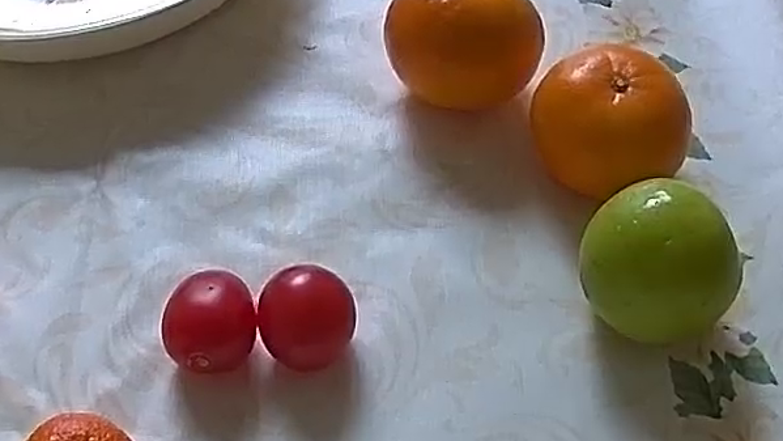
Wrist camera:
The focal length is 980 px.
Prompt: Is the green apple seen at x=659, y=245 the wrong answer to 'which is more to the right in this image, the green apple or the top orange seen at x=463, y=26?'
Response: no

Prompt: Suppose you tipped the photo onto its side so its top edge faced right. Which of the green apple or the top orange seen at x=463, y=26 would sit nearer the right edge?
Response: the top orange

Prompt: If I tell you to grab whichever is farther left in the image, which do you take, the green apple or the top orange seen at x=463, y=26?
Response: the top orange

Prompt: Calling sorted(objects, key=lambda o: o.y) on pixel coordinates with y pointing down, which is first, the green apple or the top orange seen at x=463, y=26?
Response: the top orange

